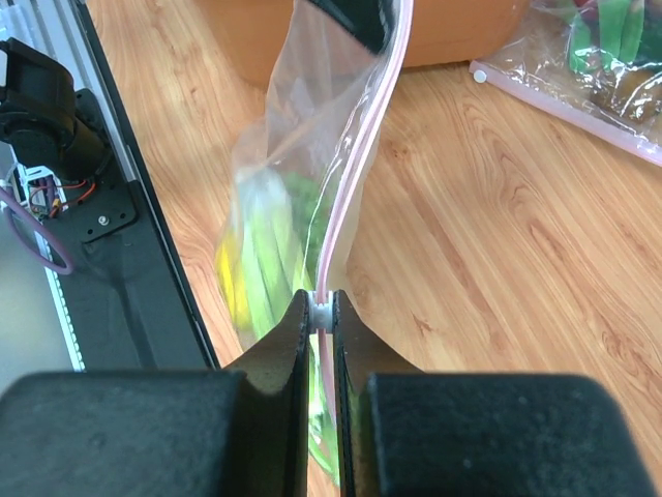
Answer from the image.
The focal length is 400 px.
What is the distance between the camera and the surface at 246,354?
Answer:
Approx. 8.7cm
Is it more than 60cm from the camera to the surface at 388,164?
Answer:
No
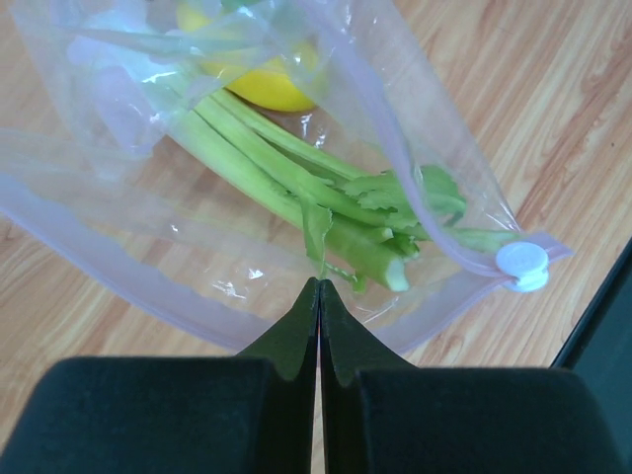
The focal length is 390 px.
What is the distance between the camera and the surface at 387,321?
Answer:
Approx. 24.1cm
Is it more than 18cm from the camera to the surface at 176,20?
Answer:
Yes
